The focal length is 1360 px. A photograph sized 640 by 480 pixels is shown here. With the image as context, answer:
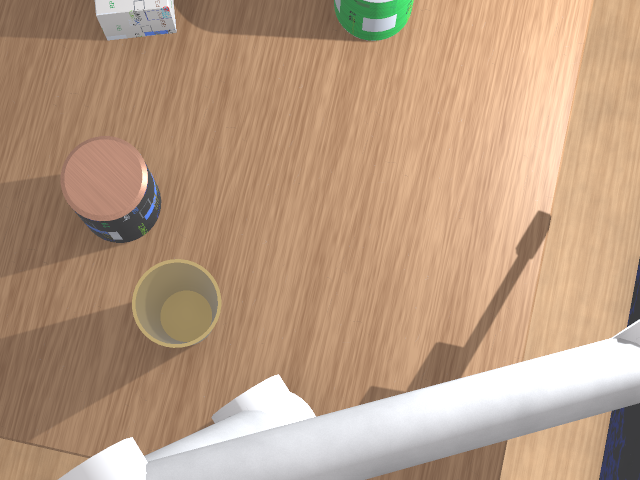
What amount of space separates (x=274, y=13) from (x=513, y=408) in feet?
1.702

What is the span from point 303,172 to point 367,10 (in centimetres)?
16.3

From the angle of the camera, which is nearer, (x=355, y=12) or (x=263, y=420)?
(x=263, y=420)

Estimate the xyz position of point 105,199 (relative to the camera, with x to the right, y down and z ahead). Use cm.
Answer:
(-18.0, -3.4, 114.7)

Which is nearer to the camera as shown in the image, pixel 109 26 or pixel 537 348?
pixel 109 26

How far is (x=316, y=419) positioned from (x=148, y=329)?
0.936 feet

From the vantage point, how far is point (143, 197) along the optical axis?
1154 mm

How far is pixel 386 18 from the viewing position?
4.026 feet

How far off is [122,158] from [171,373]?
0.207 metres

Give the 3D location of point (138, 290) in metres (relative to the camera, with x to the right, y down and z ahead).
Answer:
(-0.154, 0.043, 1.156)

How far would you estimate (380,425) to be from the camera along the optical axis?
0.916 meters

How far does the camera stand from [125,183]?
1.150m

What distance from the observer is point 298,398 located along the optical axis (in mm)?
1194

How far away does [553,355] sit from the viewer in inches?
37.93

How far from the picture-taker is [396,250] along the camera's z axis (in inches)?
49.28

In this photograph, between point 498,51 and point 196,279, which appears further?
point 498,51

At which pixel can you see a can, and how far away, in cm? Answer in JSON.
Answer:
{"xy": [111, 189], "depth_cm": 114.9}

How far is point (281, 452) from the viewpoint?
90.1cm
